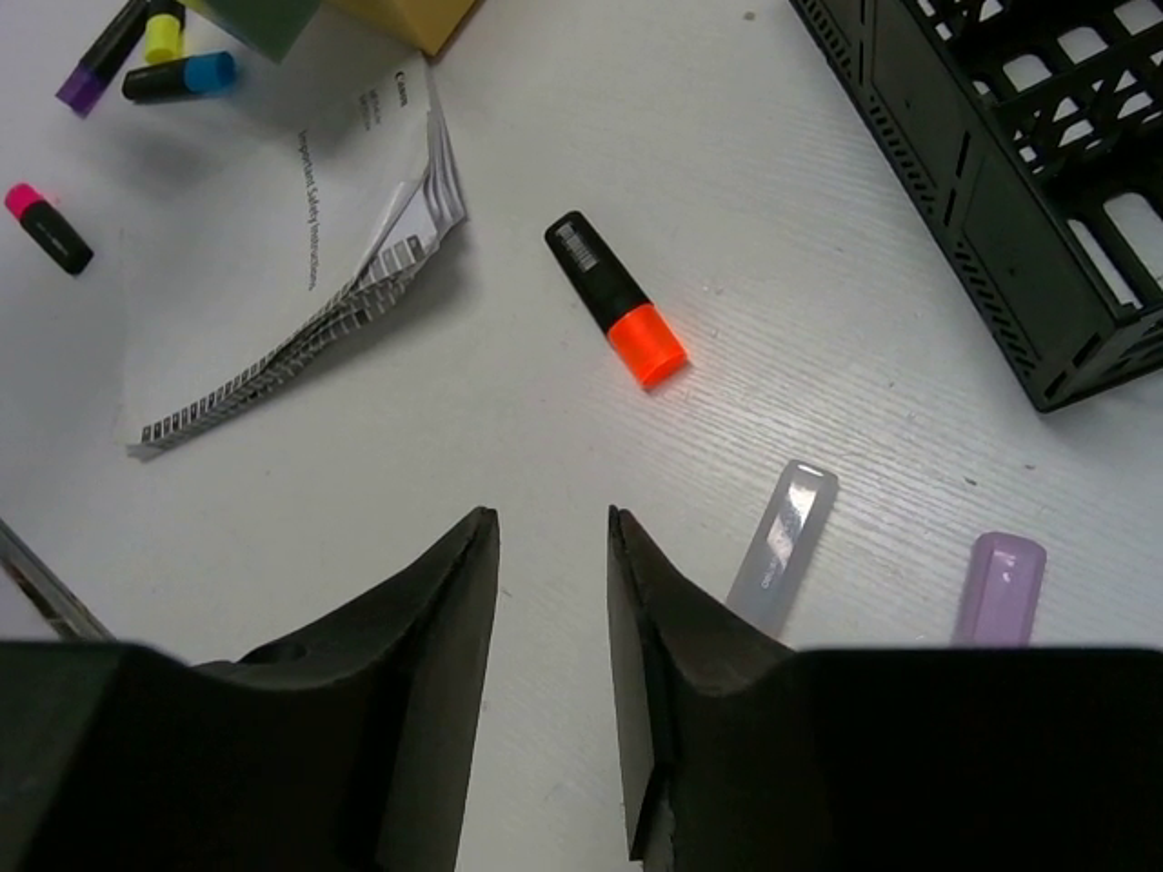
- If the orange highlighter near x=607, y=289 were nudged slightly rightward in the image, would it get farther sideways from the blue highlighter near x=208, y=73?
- Yes
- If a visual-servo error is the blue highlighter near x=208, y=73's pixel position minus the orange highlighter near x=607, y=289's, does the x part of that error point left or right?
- Left
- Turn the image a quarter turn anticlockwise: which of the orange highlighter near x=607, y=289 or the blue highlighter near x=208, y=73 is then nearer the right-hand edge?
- The orange highlighter
